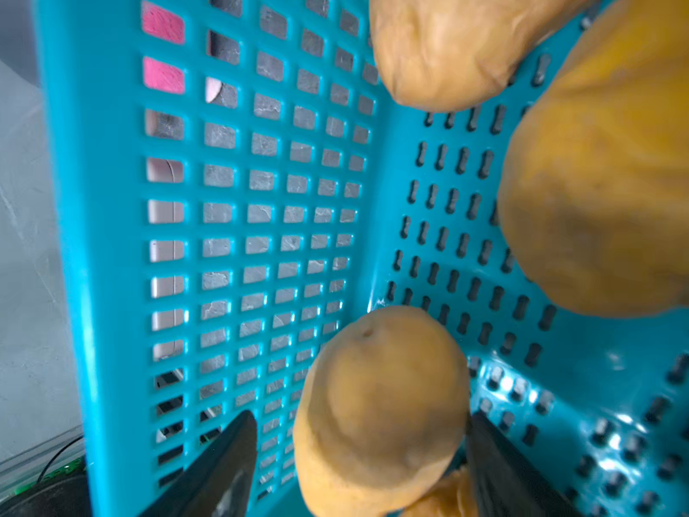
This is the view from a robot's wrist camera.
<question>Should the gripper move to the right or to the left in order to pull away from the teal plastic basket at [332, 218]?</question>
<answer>right</answer>
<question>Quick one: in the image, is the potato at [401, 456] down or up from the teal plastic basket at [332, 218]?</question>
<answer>down</answer>
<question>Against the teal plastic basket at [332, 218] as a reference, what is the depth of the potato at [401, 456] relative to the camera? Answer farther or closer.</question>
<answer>closer</answer>
